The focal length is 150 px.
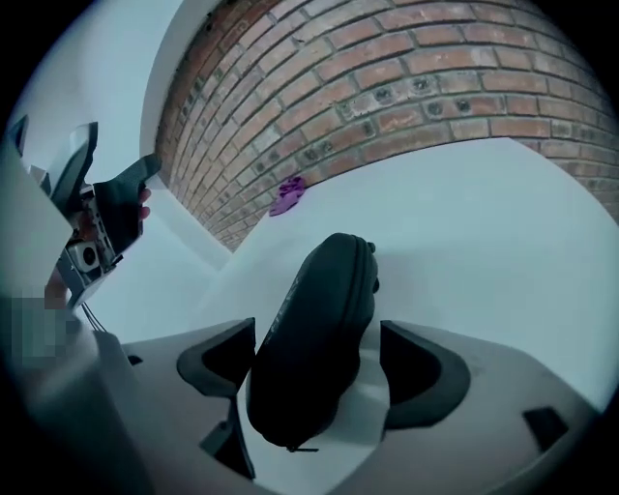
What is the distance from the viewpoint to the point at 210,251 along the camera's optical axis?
1.06 meters

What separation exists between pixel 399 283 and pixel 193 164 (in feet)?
3.01

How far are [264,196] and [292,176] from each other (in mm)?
175

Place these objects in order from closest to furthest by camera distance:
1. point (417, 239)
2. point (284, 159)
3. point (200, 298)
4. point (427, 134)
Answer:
point (417, 239) → point (427, 134) → point (284, 159) → point (200, 298)

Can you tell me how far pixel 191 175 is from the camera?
603 millimetres

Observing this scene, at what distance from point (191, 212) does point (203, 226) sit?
0.15m

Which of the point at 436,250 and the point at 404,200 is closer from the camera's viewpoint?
the point at 436,250

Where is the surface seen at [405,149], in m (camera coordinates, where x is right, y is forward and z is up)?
(0.238, 0.294, 0.261)

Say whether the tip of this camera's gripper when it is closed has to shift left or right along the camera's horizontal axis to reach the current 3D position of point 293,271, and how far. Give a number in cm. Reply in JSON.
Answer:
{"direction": "left", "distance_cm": 2.3}

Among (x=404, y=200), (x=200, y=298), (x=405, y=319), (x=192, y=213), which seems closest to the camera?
(x=405, y=319)

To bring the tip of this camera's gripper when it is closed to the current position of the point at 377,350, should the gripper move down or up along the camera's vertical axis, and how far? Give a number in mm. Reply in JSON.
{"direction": "down", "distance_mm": 26}

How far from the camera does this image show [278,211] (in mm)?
436

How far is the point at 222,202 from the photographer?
695 millimetres

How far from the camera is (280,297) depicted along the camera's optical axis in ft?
0.64

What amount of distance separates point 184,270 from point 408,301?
1.47 m

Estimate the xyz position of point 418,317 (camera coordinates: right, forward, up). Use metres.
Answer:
(0.085, 0.098, -0.055)

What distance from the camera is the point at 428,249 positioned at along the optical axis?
0.424 feet

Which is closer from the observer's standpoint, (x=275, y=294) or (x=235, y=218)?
(x=275, y=294)

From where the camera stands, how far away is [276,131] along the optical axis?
36.1 cm

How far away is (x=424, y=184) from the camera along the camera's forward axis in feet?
0.65

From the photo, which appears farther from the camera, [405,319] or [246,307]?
[246,307]

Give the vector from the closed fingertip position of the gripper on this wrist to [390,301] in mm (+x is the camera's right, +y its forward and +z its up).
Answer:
(77, 13, 7)

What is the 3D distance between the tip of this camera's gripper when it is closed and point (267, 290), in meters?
0.13

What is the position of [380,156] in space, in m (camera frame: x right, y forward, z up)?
(0.181, 0.332, 0.254)

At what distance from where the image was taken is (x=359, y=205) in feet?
0.83

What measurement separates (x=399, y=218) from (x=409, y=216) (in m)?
0.01

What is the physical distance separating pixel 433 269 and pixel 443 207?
0.10 metres
